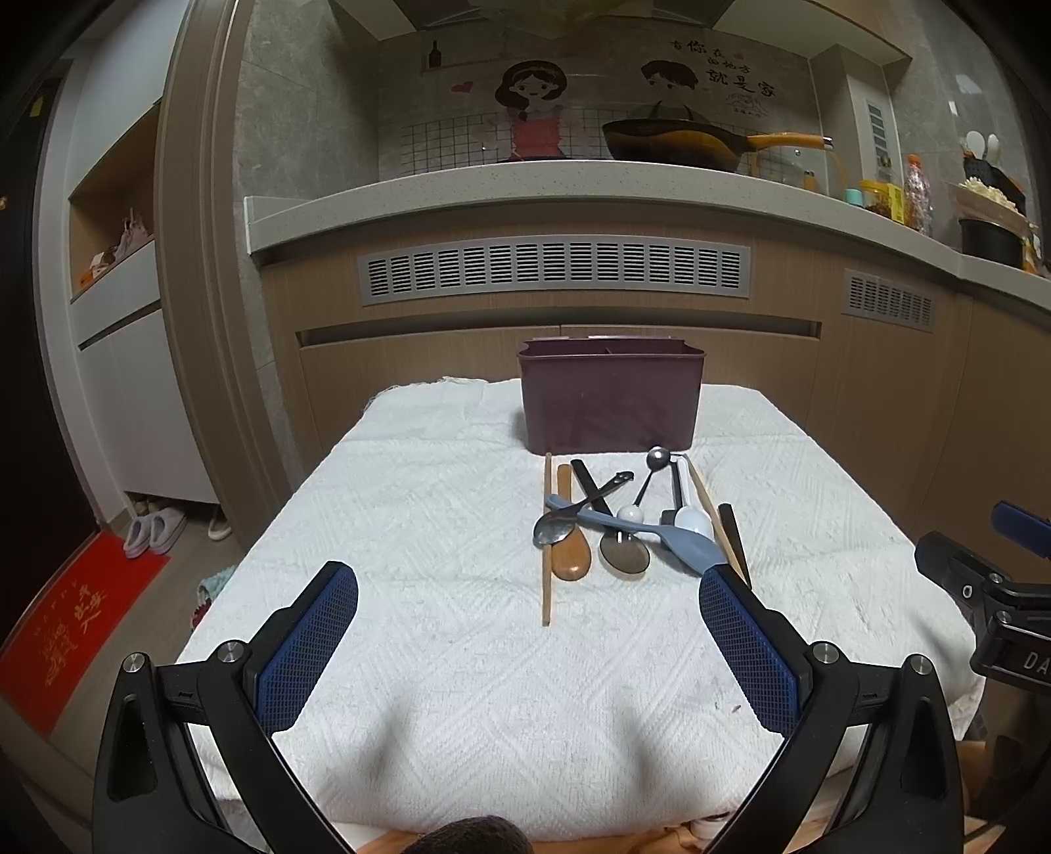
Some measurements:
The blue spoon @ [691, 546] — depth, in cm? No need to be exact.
around 26 centimeters

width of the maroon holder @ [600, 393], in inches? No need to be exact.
around 7 inches

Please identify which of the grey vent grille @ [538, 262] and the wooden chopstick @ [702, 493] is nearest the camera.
the wooden chopstick

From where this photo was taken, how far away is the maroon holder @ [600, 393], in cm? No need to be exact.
around 39 centimeters

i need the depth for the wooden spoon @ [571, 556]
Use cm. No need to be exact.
around 28 centimeters

